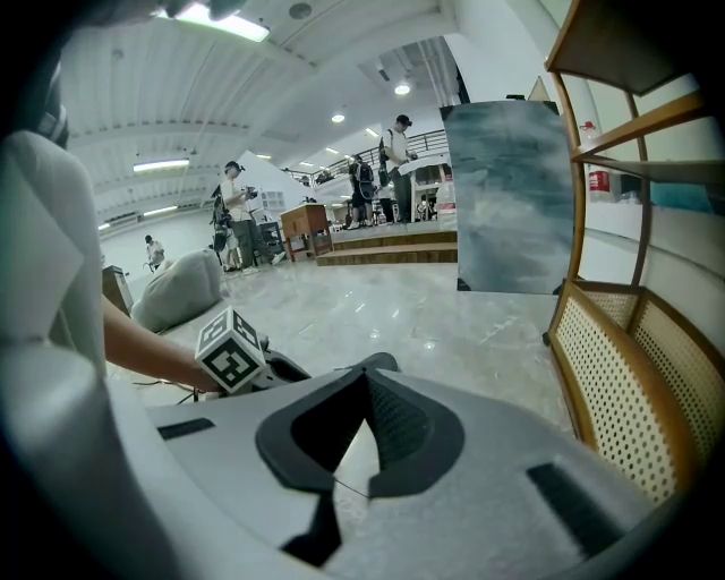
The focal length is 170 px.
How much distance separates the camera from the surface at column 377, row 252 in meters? Close to 1.543 meters.
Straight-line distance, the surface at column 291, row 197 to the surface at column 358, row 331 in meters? It comes to 6.820 meters.
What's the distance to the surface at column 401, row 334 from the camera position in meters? It's 0.529 meters away.
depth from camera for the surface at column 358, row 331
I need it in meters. Depth: 0.588 meters.
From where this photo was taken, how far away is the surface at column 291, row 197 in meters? Looks like 5.814 meters.
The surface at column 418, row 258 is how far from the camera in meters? It's about 1.326 meters away.
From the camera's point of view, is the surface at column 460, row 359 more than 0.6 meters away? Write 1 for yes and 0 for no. 0
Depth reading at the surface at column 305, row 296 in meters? Around 1.027 meters.
